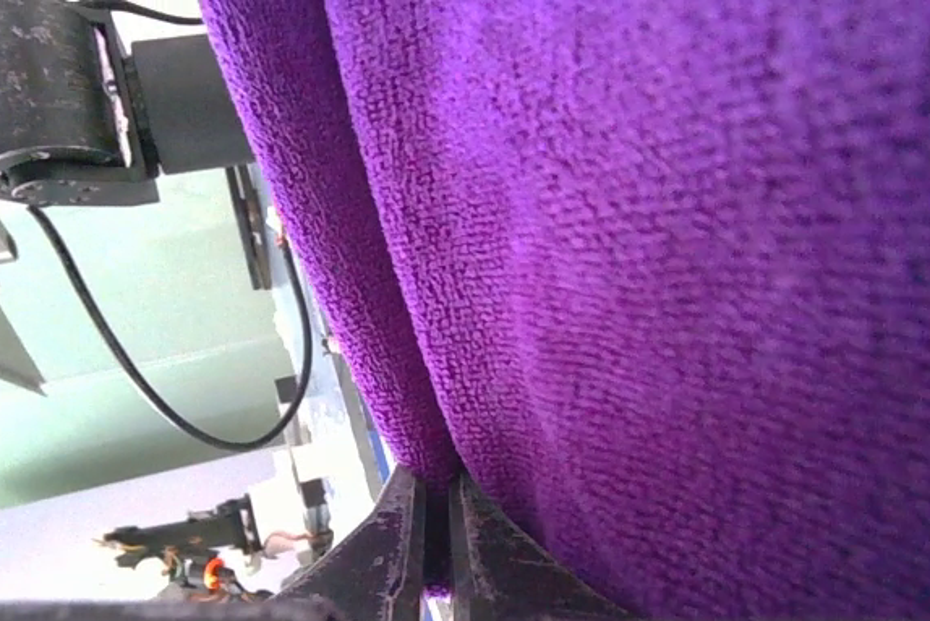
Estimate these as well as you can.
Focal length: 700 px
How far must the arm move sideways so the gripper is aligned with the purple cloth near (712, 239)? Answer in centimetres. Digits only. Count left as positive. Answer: -2.9
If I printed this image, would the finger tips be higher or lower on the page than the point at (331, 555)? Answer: higher
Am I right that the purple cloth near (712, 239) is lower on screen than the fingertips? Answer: no
